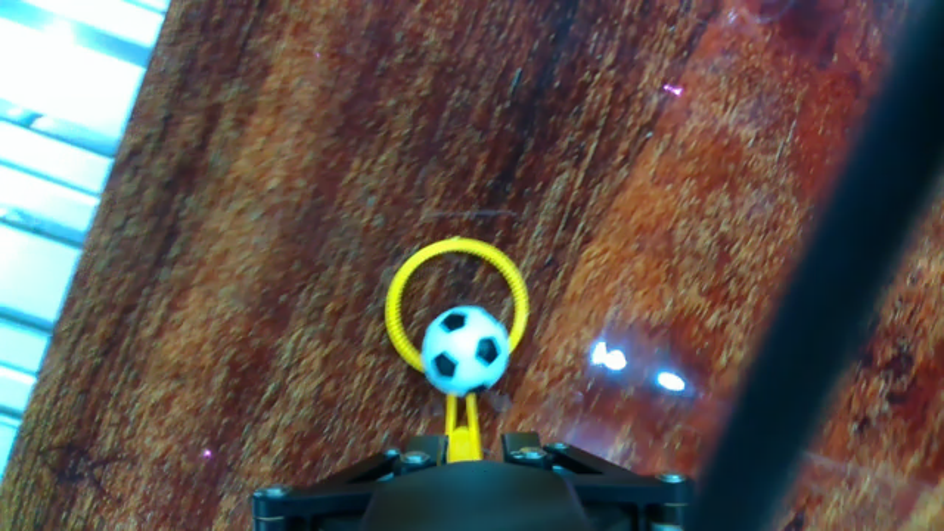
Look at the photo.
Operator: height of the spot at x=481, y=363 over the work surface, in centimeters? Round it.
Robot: Roughly 3 centimeters
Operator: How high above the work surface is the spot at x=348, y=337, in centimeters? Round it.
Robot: Roughly 0 centimeters
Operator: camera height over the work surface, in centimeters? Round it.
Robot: Roughly 29 centimeters
